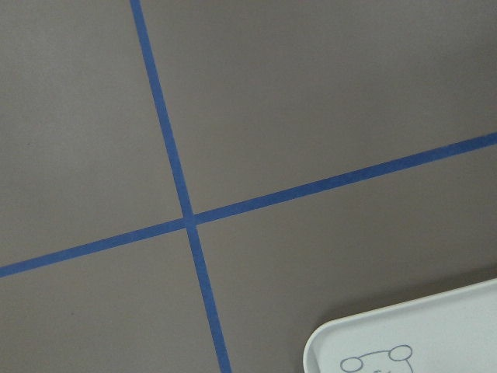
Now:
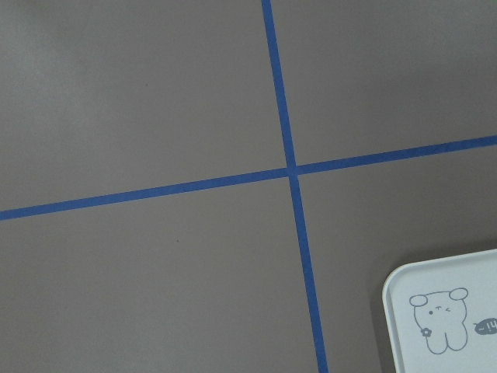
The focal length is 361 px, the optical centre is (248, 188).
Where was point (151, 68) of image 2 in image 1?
[33, 125]
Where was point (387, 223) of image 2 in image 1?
[304, 272]
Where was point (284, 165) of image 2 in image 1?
[180, 216]
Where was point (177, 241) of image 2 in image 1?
[73, 313]
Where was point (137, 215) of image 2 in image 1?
[31, 287]
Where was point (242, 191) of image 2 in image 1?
[137, 250]
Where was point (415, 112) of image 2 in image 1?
[322, 136]
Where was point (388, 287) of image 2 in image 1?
[311, 351]
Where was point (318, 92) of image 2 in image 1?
[209, 128]
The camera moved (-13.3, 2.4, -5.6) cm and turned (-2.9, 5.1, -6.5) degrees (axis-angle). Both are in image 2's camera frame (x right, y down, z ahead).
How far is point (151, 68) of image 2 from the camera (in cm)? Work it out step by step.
Match in image 1: (33, 125)
Lens distortion: small
Corrected for the turn = (33, 125) rotated by (2.9, -5.1, 6.5) degrees = (-6, 74)
Disparity in x = -6 - 151 = -157 px
Pixels from centre = -6 - 248 = -254 px
Depth = (focal length * move right - pixels from centre * move ahead) / disparity = (361 * (-13.3) - (-254) * (-5.6)) / (-157) = (-4801.3 - 1422.4) / (-157) = -6223.7 / (-157) = 39.6 cm
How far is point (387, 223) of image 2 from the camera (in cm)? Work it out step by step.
Match in image 1: (304, 272)
Lens distortion: small
Corrected for the turn = (304, 272) rotated by (2.9, -5.1, 6.5) degrees = (262, 256)
Disparity in x = 262 - 387 = -125 px
Pixels from centre = 262 - 248 = 14 px
Depth = (focal length * move right - pixels from centre * move ahead) / disparity = (361 * (-13.3) - 14 * (-5.6)) / (-125) = (-4801.3 - (-78.4)) / (-125) = -4722.9 / (-125) = 37.8 cm
